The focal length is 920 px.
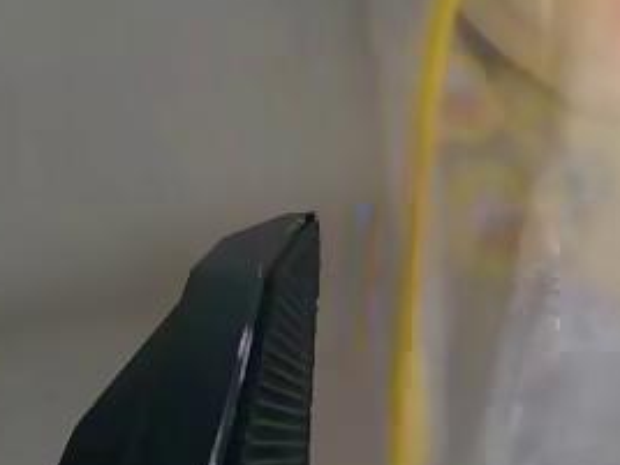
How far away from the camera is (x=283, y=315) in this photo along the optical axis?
8.0 centimetres

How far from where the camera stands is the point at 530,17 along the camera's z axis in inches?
6.27

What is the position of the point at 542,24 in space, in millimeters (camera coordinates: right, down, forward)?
(42, -37, 158)

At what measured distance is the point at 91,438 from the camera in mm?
67

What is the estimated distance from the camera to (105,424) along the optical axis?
2.66 inches

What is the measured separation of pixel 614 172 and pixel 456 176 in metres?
0.032

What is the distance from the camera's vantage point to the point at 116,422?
67mm

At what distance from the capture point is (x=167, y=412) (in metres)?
0.067

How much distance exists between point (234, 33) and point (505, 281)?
0.216ft

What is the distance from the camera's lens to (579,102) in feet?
0.550

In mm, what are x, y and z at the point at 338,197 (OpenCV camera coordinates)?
(5, -6, 156)

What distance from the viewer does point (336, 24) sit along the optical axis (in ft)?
0.567

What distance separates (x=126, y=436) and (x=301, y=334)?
2.7cm

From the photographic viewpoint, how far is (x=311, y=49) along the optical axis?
16.8cm

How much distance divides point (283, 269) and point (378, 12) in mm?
108

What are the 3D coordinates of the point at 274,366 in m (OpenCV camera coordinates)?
(-0.003, 0.011, 0.075)
